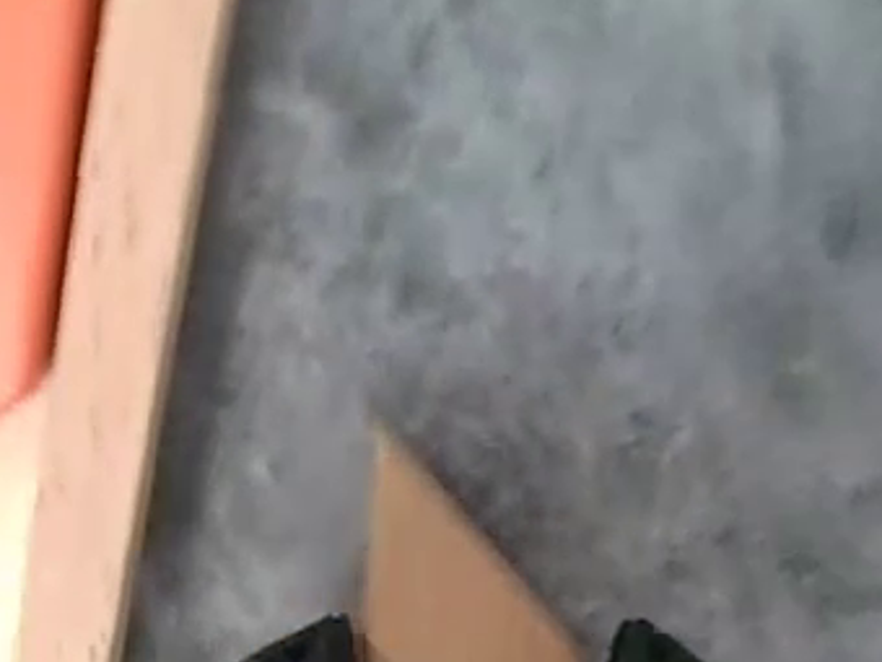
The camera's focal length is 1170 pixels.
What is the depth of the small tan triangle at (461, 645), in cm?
12.5
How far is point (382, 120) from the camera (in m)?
0.108
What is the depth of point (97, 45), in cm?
9.8
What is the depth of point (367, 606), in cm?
12.2
